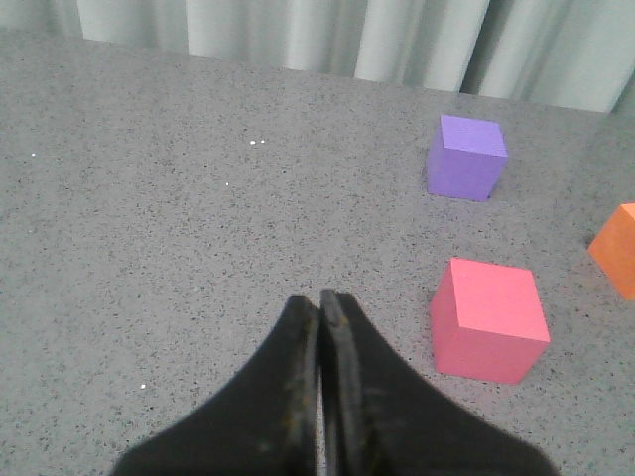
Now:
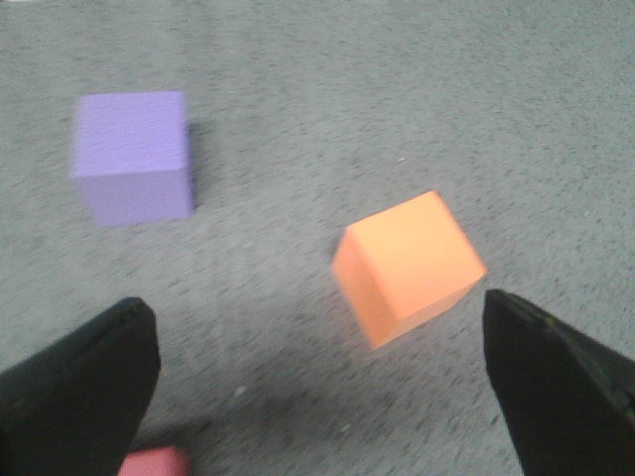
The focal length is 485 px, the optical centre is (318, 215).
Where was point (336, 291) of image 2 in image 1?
[592, 263]
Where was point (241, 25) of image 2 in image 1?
[504, 113]
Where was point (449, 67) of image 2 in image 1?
out of view
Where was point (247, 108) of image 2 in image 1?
[514, 155]
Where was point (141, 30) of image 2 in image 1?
[441, 106]
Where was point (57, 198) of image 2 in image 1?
[402, 175]
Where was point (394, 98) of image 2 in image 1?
[619, 170]
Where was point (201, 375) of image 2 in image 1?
hidden
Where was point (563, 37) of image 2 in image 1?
out of view
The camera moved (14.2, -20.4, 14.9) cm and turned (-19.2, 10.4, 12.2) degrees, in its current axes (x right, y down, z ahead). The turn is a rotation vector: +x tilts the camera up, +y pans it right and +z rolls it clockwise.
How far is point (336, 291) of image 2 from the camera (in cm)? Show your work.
In image 1: (592, 263)
Lens distortion: small
Without the rotation = (592, 263) rotated by (19.2, -10.4, -12.2) degrees = (481, 53)
Parallax in y = 53 - 291 = -238 px
Pixels from centre = 53 - 215 = -162 px
Depth = (focal length × move down - pixels from centre × move ahead) / parallax = (485 × (-20.4) - (-162) × 14.9) / (-238) = (-9894 - (-2413.8)) / (-238) = -7480.2 / (-238) = 31.4 cm
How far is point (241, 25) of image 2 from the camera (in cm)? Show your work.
In image 1: (504, 113)
Lens distortion: small
Without the rotation = (504, 113) rotated by (19.2, -10.4, -12.2) degrees = (382, -99)
Parallax in x = 382 - 241 = 141 px
Pixels from centre = 382 - 318 = 64 px
Depth = (focal length × move right - pixels from centre × move ahead) / parallax = (485 × 14.2 - 64 × 14.9) / 141 = (6887 - 953.6) / 141 = 5933.4 / 141 = 42.1 cm
